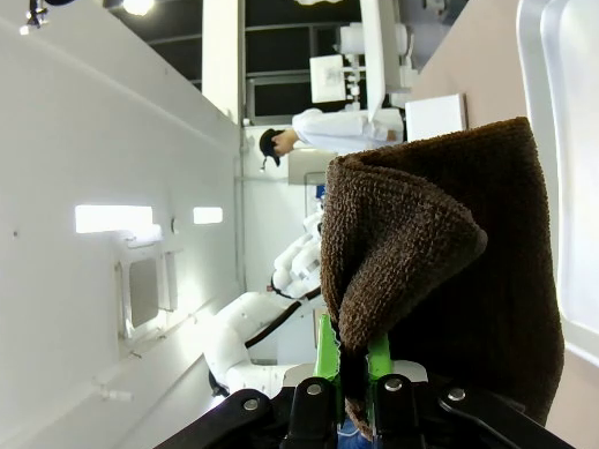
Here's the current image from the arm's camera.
For my depth test, please say which of the point at 503,294 and the point at 77,284 is the farther object. Answer in a sentence.

It would be the point at 77,284.

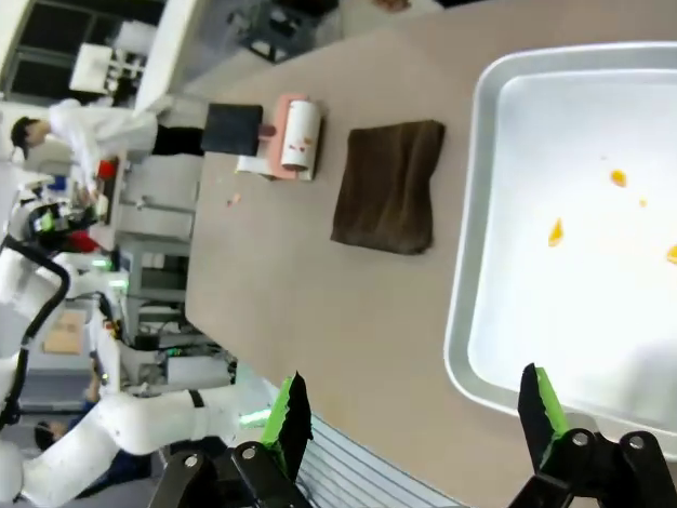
For my depth test, please say which of the point at 131,223 and the point at 510,363 is the farther object. Answer in a sentence.

It would be the point at 131,223.

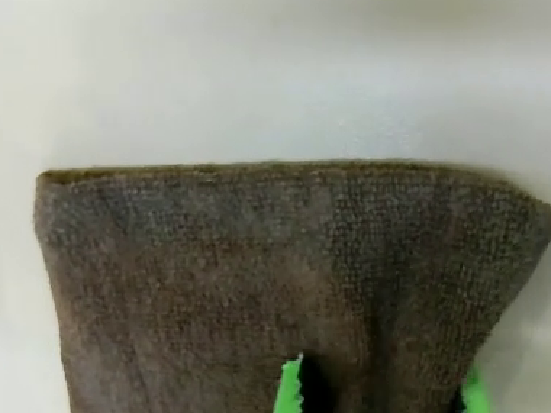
For my depth test, please say which of the point at 541,41 and the point at 121,210 is the farther object. Answer in a sentence.

It would be the point at 121,210.

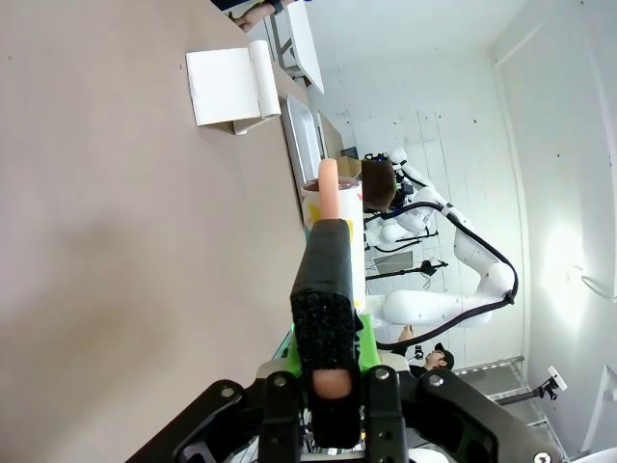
For my depth test, please say which of the point at 367,101 and the point at 87,137 is the farther object. Answer in a sentence.

It would be the point at 367,101.

